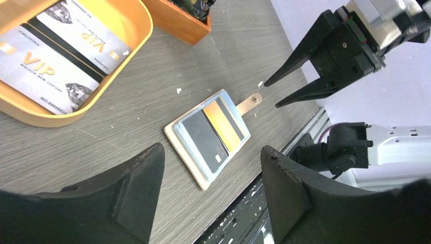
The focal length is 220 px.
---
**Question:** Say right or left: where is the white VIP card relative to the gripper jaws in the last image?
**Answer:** left

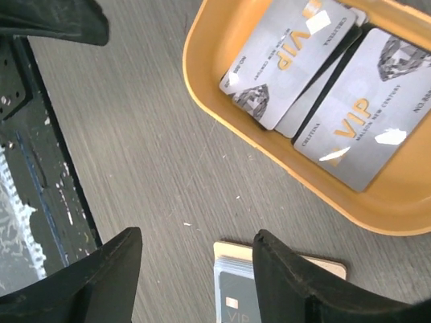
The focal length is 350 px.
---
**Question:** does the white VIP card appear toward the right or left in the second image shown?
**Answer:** right

